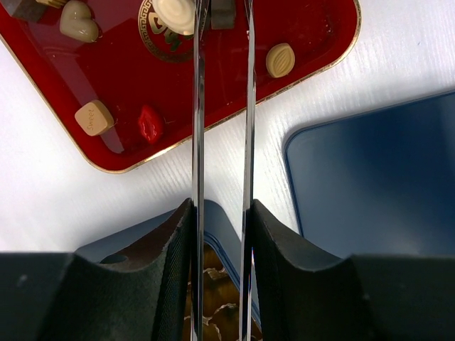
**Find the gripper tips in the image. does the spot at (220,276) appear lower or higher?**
lower

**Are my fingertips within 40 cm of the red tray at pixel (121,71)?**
yes

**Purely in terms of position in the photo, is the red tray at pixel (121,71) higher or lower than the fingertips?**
higher

